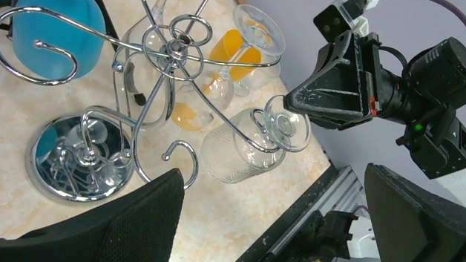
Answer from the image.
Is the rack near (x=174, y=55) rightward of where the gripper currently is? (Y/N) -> N.
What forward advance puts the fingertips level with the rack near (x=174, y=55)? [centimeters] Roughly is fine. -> 15 cm.
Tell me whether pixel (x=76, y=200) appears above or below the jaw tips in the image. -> Below.
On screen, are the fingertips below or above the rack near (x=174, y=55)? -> Below.
